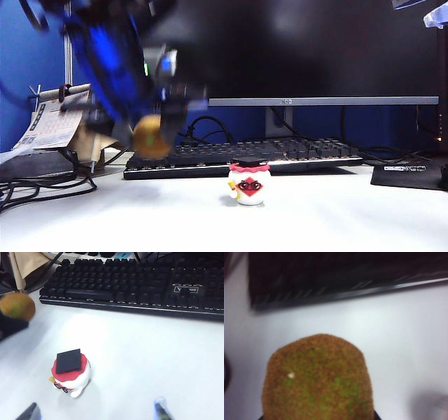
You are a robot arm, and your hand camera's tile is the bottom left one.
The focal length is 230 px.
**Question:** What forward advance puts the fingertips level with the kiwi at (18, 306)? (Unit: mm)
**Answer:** 245 millimetres.

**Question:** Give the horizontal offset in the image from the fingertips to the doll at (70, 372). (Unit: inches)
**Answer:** 2.3 inches left, roughly.

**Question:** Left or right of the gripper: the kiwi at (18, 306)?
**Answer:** The answer is left.

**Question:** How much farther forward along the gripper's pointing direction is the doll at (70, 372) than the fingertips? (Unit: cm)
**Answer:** Close to 16.6 centimetres.

